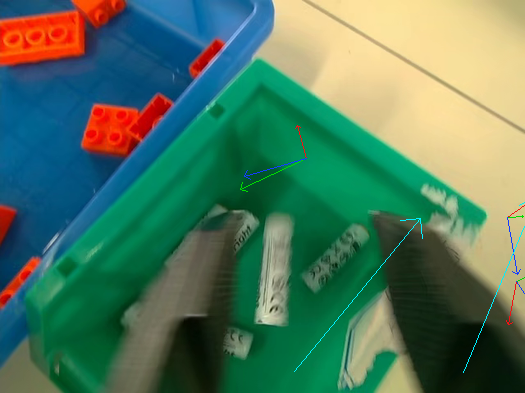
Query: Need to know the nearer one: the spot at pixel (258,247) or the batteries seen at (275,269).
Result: the batteries seen at (275,269)
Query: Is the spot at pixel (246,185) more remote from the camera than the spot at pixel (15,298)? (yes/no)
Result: yes
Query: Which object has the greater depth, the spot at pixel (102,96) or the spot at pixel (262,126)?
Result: the spot at pixel (102,96)
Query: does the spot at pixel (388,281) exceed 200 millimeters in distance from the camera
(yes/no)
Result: no
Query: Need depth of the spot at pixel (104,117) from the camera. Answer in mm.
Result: ~205 millimeters
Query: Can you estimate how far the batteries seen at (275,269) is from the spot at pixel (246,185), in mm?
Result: ~62 millimeters
